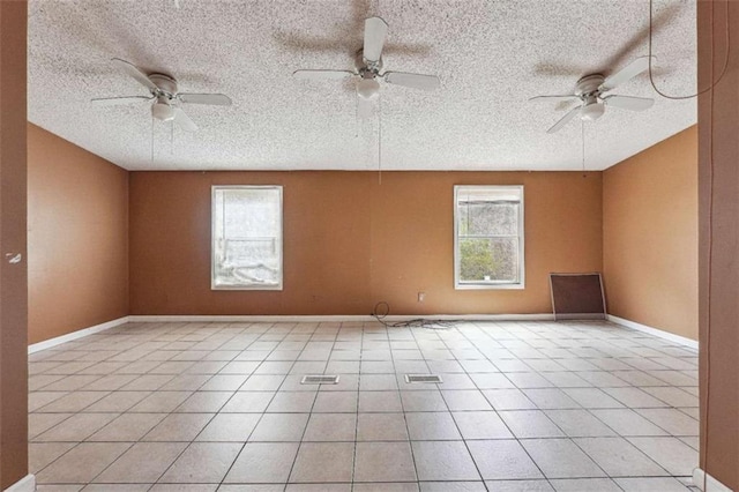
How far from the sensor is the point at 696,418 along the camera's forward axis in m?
2.25

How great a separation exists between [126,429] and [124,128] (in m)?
3.38

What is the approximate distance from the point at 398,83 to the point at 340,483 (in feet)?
8.54

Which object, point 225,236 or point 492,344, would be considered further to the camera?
point 225,236

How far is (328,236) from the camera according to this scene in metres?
5.64

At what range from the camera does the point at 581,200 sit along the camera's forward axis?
5691 millimetres

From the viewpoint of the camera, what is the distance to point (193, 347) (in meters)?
4.07

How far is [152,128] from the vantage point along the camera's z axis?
3.88 meters

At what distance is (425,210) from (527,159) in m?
1.76

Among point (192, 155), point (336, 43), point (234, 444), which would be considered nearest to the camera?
point (234, 444)

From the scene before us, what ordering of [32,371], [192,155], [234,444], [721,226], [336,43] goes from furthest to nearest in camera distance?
1. [192,155]
2. [32,371]
3. [336,43]
4. [234,444]
5. [721,226]

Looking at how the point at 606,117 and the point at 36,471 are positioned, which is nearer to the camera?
the point at 36,471

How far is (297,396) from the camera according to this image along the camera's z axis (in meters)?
2.64

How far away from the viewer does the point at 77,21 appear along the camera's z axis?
6.91 feet

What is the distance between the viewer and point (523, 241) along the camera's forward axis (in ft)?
18.6

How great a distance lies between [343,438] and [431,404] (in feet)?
2.52

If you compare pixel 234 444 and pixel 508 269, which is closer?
pixel 234 444

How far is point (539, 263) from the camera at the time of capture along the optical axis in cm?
568

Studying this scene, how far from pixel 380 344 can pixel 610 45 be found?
3.61m

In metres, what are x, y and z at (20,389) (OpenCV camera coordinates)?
(-1.67, 0.69, 1.56)

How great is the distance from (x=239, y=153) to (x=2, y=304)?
365 cm

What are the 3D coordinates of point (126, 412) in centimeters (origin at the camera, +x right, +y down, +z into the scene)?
(-177, 122, 238)

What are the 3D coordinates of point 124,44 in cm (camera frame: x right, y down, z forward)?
(-175, -144, 233)
